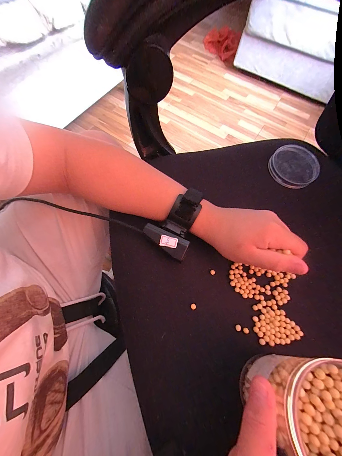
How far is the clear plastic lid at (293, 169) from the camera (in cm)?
32.9
